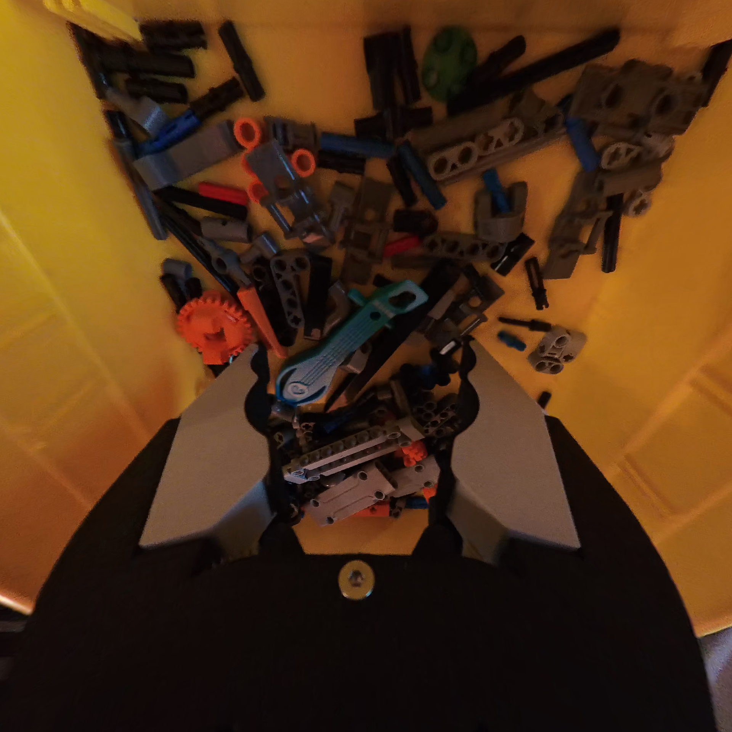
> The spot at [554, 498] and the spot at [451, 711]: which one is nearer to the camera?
spot at [451, 711]
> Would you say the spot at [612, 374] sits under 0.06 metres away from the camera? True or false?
false
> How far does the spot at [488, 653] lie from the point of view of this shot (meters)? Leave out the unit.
0.043
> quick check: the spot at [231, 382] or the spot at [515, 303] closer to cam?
spot at [231, 382]
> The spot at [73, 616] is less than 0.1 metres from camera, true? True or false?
true
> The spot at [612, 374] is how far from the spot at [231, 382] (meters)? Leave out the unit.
0.153
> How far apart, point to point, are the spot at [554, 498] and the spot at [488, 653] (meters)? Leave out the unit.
0.035
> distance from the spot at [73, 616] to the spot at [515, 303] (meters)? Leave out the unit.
0.160
